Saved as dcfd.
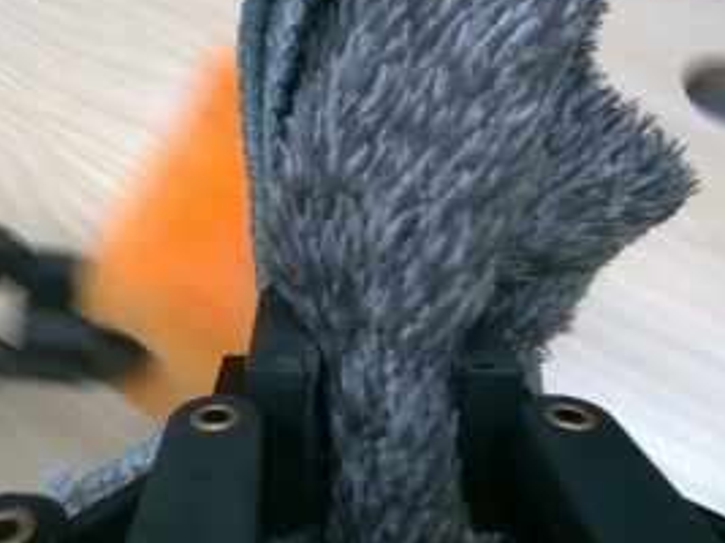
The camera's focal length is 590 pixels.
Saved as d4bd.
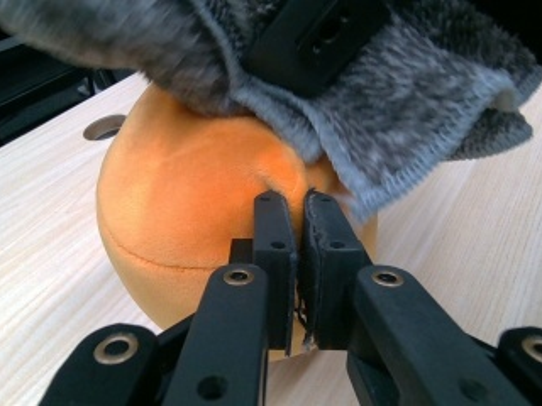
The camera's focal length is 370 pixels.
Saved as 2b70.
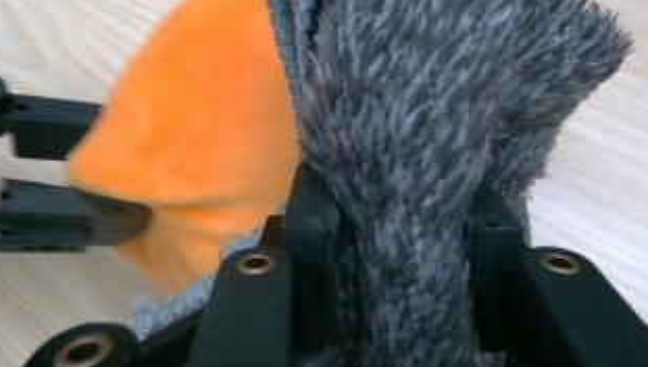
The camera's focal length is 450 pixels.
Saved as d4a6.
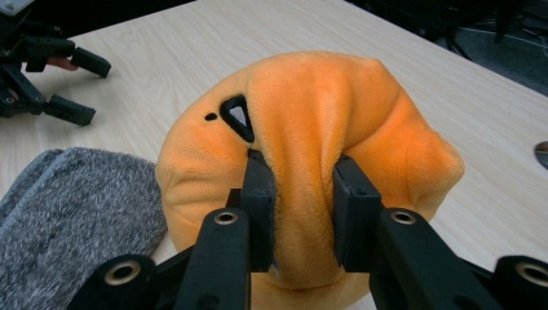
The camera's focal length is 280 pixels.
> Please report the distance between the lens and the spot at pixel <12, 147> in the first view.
Looks like 30.2 cm.
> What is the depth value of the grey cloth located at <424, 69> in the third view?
7.2 cm.
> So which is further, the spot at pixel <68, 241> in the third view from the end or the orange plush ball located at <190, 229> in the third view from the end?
The spot at pixel <68, 241> in the third view from the end is more distant.
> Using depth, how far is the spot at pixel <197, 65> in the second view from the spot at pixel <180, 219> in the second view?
Looks like 4.6 cm.
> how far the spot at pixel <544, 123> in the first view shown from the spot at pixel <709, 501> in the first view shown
Around 19.9 cm.
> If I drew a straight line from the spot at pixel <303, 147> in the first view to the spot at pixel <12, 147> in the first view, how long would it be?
Estimated: 28.8 cm.
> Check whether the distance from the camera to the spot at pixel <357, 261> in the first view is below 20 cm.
Yes.
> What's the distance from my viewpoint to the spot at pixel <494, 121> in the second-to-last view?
Approximately 7.5 cm.
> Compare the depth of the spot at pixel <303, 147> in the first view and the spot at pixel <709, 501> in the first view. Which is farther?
That would be the spot at pixel <709, 501> in the first view.
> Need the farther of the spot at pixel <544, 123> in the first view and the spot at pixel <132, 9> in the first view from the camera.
The spot at pixel <132, 9> in the first view, it's more distant.
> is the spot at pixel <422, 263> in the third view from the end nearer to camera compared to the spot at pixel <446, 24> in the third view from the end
No.
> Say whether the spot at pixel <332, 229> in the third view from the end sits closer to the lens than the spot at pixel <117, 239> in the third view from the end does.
Yes.
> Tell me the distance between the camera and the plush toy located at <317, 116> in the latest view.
Around 9.3 cm.
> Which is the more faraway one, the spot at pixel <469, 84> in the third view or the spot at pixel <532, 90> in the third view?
The spot at pixel <532, 90> in the third view lies farther out.
